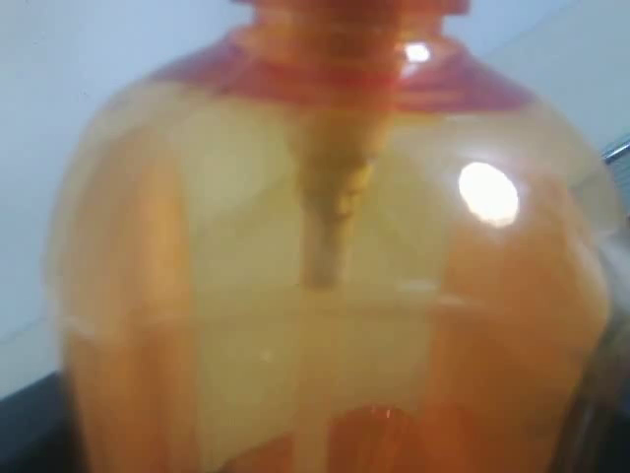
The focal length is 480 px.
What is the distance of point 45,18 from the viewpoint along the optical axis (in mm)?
409

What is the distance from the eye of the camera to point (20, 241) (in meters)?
0.490

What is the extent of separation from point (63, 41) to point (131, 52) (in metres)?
0.055

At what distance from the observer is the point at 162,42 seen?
0.438 metres

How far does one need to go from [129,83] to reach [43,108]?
3.08 inches

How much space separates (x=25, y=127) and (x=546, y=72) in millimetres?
484

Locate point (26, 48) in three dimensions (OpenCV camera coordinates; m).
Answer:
(-0.243, -0.141, 0.415)

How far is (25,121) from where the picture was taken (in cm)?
44.1

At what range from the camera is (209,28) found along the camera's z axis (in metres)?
0.439

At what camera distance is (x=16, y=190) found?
467mm

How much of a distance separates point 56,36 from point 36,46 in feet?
0.062

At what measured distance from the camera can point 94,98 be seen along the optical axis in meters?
0.445

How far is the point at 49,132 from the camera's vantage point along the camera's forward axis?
0.450 m

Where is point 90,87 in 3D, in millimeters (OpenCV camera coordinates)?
(-201, -115, 440)

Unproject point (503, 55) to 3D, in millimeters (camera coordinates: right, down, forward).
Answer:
(205, -171, 525)

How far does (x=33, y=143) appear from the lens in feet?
1.479

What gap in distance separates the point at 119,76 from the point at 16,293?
257 mm
